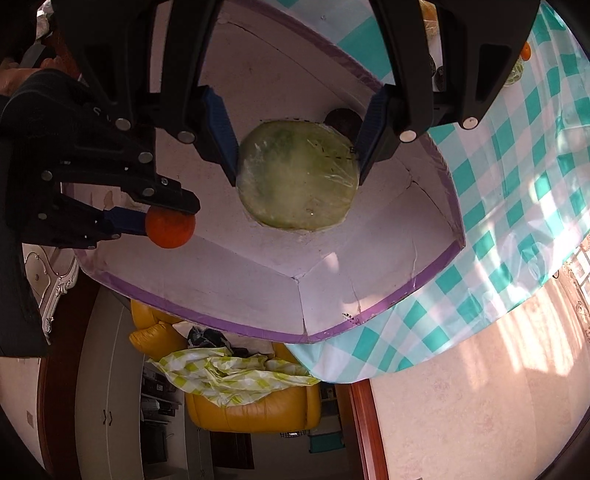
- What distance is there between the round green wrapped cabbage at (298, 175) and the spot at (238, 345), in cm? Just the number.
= 107.7
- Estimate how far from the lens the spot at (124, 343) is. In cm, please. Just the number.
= 136.8
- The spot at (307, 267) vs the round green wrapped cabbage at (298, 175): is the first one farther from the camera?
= Yes
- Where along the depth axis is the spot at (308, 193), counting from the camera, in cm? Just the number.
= 10.7
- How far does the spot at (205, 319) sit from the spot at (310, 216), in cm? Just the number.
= 19.3
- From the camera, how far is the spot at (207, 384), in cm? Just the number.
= 94.5
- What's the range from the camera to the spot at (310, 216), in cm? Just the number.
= 11.1
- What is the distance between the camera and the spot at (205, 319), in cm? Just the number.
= 23.2
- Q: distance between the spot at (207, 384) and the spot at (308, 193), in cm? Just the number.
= 124.4
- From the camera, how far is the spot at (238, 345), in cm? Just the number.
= 98.6
